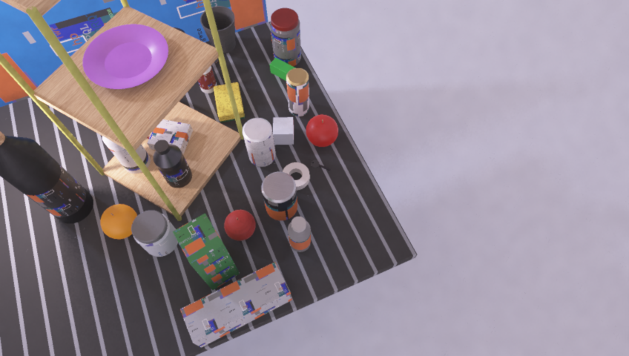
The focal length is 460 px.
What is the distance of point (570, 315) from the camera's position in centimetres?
160.1

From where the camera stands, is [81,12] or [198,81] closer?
[198,81]

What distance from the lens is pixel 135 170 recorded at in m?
1.079

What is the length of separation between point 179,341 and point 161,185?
360 mm

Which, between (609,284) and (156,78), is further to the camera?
(609,284)

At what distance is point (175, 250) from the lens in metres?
1.022

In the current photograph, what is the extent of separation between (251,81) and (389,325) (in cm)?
95.1

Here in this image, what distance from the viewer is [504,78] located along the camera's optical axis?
6.809 ft

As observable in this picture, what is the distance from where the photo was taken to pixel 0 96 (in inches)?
56.30

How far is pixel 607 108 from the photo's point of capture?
200.1cm

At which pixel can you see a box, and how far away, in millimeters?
(236,305), 895 millimeters

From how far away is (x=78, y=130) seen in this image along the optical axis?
1.165m

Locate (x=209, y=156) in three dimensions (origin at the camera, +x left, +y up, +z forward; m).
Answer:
(0.257, 0.054, 1.116)

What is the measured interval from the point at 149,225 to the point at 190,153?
238mm

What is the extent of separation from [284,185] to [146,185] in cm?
35.0

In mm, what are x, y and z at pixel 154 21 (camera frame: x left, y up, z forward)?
(318, 312, 908)

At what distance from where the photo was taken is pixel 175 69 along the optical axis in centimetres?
85.2

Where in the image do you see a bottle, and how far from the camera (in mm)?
[299, 234], 939 mm

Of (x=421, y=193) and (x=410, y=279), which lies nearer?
(x=410, y=279)

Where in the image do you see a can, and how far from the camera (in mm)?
(259,142), 1012 mm

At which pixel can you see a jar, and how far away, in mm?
[154, 233], 938 mm
